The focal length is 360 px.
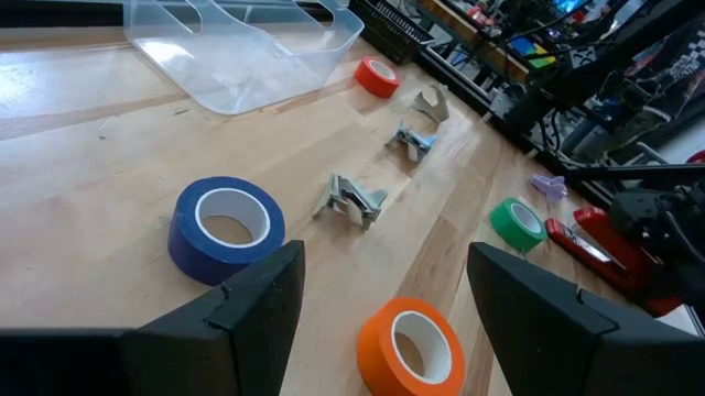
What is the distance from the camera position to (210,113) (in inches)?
11.56

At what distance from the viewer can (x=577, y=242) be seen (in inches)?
18.28

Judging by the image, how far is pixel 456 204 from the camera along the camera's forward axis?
0.405 meters

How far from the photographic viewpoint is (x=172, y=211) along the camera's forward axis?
0.706 ft

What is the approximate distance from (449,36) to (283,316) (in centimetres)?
222.3

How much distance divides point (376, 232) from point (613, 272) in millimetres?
353

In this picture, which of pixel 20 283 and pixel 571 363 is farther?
pixel 20 283

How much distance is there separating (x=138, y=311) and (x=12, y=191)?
0.089 metres

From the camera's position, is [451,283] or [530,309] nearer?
[530,309]

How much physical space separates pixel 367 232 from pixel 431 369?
11.4 cm

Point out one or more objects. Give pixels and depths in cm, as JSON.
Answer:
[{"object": "stapler", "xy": [589, 240], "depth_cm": 47.9}, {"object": "purple-blue tape roll", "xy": [226, 226], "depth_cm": 22.5}, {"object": "orange-red tape roll", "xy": [410, 347], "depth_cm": 23.4}]

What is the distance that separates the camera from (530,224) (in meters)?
0.408

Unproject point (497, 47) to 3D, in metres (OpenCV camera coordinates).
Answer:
(0.753, -0.811, 1.872)

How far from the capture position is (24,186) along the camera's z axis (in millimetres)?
181

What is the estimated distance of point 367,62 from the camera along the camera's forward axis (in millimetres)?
494

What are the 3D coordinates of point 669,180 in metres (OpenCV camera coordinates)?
(0.554, -0.035, 0.621)

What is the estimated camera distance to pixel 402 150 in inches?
16.82

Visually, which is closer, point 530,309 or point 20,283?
point 530,309
